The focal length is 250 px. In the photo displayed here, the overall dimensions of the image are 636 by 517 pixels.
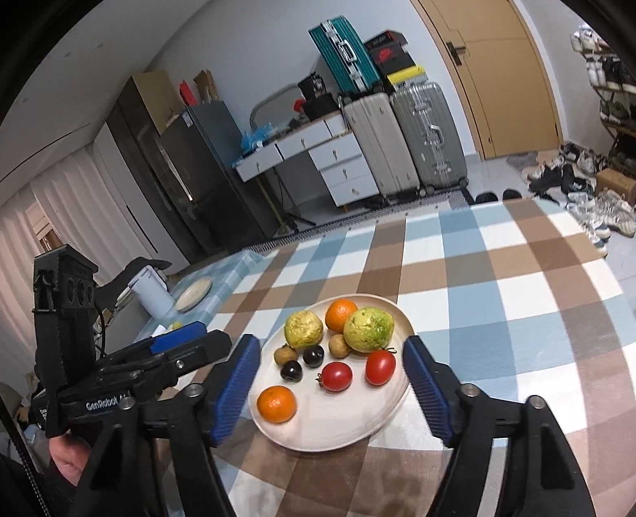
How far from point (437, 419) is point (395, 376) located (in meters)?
0.165

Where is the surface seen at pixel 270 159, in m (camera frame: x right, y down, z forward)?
(-0.357, -0.740, 1.761)

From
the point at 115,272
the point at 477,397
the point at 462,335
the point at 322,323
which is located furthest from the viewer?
the point at 115,272

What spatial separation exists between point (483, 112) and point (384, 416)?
2251 mm

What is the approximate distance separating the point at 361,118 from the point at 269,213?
3.992ft

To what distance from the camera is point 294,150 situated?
168.7 cm

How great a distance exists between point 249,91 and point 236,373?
2.491 metres

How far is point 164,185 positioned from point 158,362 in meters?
2.805

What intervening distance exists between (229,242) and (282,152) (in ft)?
3.677

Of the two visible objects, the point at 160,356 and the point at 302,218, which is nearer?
the point at 160,356

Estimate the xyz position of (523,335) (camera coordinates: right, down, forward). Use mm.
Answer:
(198, 71, 174)

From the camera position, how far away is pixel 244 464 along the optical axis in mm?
195

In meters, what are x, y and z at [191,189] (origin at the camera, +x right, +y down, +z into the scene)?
(-1.222, -0.680, 2.154)

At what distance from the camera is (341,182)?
1.753 m

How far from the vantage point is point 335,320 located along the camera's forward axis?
0.916ft

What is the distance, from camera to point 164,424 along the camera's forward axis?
59 mm

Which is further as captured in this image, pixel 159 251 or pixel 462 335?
pixel 159 251

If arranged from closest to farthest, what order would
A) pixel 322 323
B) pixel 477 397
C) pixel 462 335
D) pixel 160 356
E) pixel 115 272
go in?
pixel 477 397
pixel 160 356
pixel 462 335
pixel 322 323
pixel 115 272

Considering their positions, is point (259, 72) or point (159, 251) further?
point (159, 251)

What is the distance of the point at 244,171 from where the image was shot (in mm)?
1872

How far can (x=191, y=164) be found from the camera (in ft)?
6.453

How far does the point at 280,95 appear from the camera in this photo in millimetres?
1838

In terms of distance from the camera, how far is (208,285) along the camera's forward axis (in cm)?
92.6
